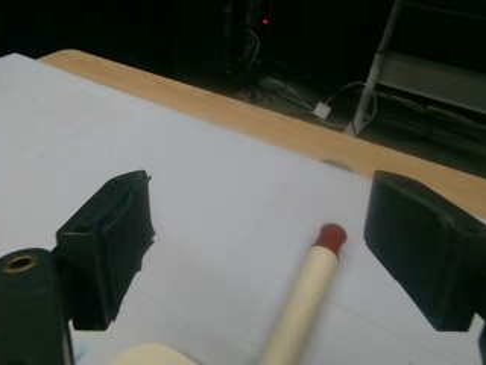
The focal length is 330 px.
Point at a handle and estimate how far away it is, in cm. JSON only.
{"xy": [306, 297], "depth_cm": 21.8}
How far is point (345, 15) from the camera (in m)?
1.50
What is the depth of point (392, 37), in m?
1.36
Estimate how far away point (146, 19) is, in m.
1.46
